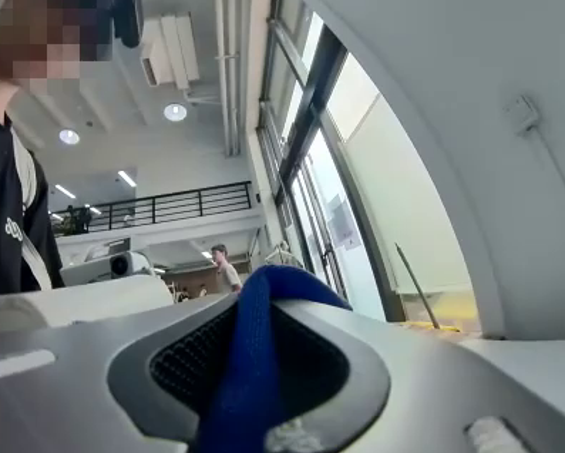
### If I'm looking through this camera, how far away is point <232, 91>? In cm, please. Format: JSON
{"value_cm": 389.2}

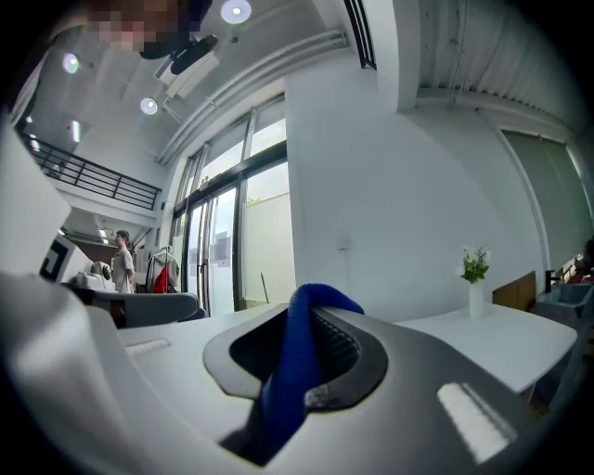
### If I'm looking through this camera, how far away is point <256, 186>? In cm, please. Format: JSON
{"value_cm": 187.2}

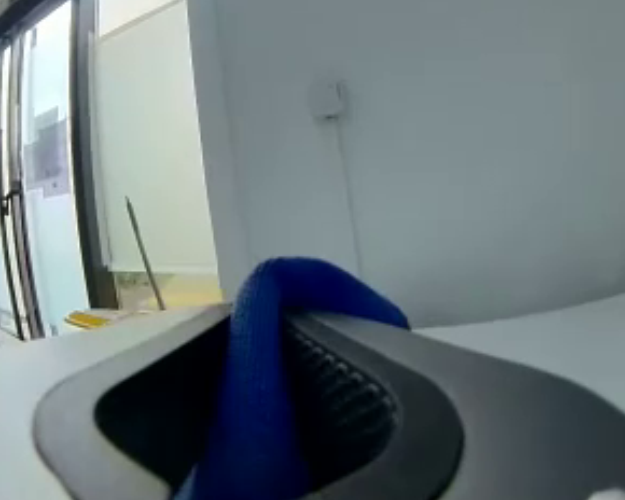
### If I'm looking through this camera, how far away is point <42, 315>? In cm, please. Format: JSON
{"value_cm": 175.9}

